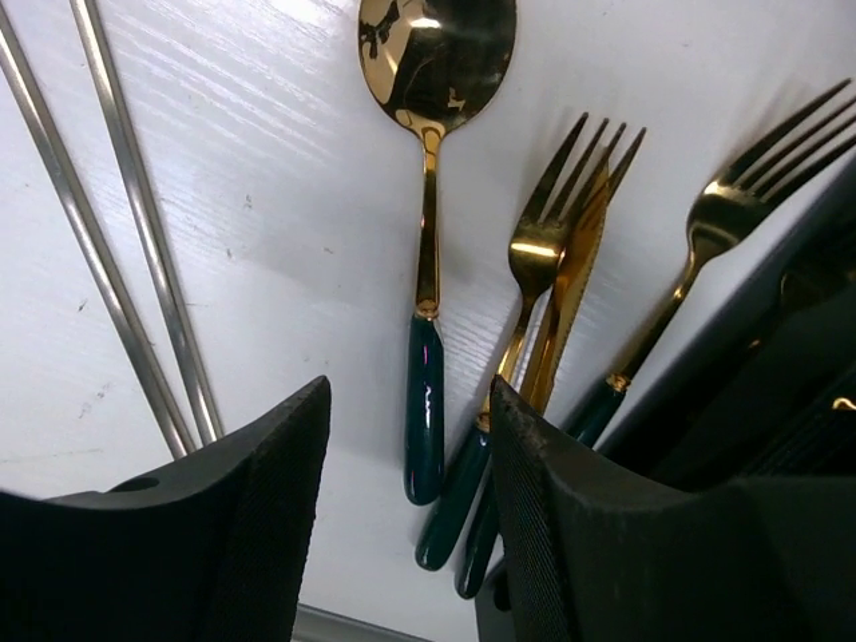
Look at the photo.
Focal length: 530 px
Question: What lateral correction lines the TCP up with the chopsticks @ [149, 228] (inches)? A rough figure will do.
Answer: Left 3 inches

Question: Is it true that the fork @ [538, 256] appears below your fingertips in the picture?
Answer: No

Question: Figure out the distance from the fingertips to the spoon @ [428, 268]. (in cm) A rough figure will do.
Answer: ~4 centimeters

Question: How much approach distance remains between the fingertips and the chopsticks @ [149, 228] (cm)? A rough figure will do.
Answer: ~4 centimeters

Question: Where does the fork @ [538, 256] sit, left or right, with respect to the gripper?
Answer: Right

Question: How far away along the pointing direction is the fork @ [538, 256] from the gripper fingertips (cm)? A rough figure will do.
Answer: ~4 centimeters

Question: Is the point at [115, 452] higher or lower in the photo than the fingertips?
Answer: Lower

